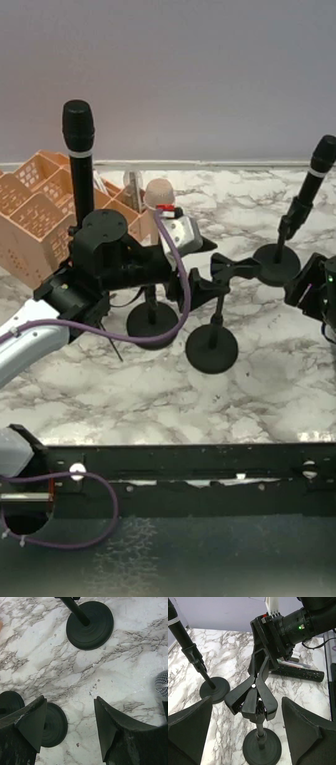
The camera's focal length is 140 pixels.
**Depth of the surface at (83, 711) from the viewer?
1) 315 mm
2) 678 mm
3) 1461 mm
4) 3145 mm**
1

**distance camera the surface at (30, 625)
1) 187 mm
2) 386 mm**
2

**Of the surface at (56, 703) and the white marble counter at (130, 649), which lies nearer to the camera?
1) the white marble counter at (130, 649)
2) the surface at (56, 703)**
1

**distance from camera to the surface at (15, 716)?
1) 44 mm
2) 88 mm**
2

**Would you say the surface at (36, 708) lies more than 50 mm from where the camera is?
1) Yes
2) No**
1

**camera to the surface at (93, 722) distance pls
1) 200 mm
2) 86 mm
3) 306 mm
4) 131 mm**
3

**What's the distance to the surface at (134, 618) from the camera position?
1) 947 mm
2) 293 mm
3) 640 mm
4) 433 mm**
2

